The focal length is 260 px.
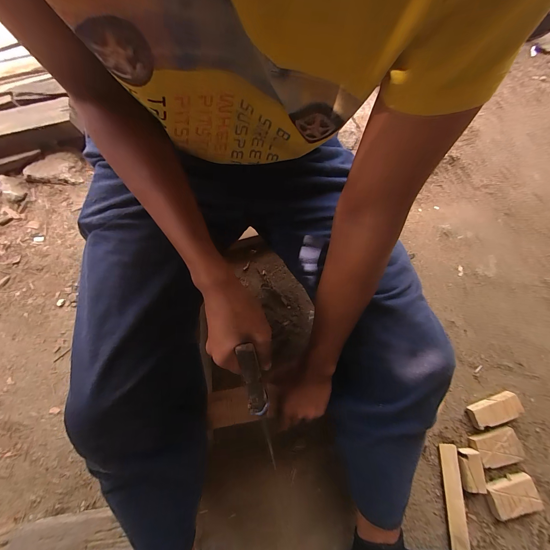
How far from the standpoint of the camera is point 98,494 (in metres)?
0.517

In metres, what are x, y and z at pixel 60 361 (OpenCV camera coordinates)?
(-0.487, 0.197, 0.575)

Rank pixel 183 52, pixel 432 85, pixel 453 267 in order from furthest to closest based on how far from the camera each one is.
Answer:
pixel 453 267
pixel 183 52
pixel 432 85

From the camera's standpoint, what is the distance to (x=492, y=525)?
19.89 inches

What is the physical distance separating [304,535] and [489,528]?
358 millimetres

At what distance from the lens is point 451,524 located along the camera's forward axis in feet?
1.637

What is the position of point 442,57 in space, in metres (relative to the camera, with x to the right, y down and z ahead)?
(0.099, -0.129, 0.152)

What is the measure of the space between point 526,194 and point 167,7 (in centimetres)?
91.1

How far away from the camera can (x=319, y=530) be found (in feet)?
1.675

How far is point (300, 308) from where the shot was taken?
1.962 ft

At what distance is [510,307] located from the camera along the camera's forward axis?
0.605 metres

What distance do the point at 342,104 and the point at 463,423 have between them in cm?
66.6

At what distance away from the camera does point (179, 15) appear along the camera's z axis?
0.570ft

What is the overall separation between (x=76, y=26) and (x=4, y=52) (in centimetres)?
95.8

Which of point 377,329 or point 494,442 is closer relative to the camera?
point 377,329

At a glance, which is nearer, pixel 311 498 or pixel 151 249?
pixel 151 249

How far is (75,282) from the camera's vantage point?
1.981ft

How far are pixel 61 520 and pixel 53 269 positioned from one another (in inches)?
20.49

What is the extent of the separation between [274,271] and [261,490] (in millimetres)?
474

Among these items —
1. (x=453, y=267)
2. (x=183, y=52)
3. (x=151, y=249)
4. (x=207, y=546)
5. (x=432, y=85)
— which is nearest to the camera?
(x=432, y=85)

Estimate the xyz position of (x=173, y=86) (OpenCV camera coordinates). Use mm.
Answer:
(-84, -156, 209)

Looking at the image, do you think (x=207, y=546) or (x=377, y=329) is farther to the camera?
(x=207, y=546)

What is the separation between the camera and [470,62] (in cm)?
14.9
